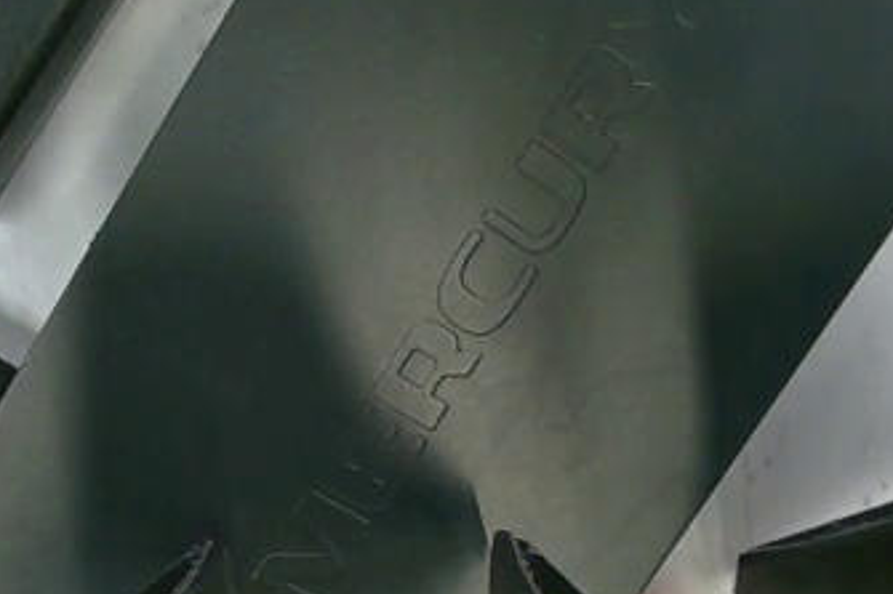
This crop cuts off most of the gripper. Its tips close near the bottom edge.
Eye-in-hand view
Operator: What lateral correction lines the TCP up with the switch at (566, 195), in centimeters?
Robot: 3.0 centimeters right
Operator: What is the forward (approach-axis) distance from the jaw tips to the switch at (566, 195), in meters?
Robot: About 0.040 meters
